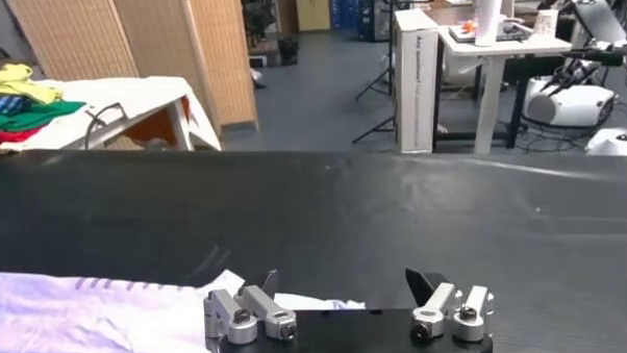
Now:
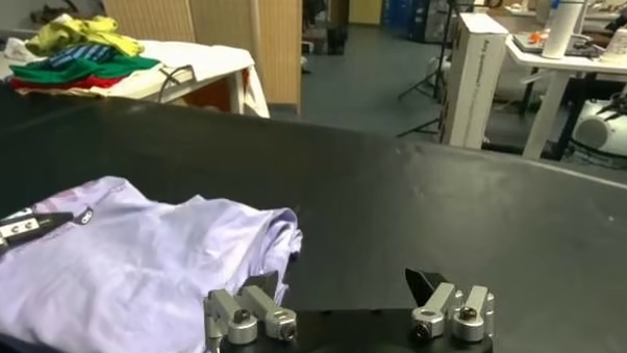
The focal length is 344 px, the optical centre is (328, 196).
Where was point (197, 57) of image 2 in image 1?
[128, 93]
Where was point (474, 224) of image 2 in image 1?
[403, 240]
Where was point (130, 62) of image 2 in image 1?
[49, 110]
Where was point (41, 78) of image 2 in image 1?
out of view
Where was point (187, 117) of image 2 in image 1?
[109, 161]
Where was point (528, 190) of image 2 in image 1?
[460, 191]
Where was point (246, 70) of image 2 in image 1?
[185, 98]
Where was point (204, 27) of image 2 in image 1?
[144, 56]
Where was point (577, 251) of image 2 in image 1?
[508, 254]
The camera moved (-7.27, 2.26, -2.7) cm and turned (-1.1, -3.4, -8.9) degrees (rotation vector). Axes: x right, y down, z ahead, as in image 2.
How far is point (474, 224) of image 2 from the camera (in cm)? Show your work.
Same point in image 1: (403, 240)
Lens distortion: small
With the camera's turn undone = (403, 240) rotated by (1.1, 3.4, 8.9) degrees = (417, 247)
Disparity in x = 417 - 474 = -57 px
Pixels from centre = 417 - 328 = 89 px
Depth = (focal length * move right - pixels from centre * move ahead) / disparity = (344 * (-7.27) - 89 * (-2.7)) / (-57) = (-2500.88 - (-240.3)) / (-57) = -2260.58 / (-57) = 39.7 cm
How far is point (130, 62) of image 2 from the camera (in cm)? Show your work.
Same point in image 1: (49, 110)
Lens distortion: small
With the camera's turn undone = (49, 110) rotated by (1.1, 3.4, 8.9) degrees = (96, 68)
Disparity in x = 96 - 130 = -34 px
Pixels from centre = 96 - 328 = -232 px
Depth = (focal length * move right - pixels from centre * move ahead) / disparity = (344 * (-7.27) - (-232) * (-2.7)) / (-34) = (-2500.88 - 626.4) / (-34) = -3127.28 / (-34) = 92.0 cm
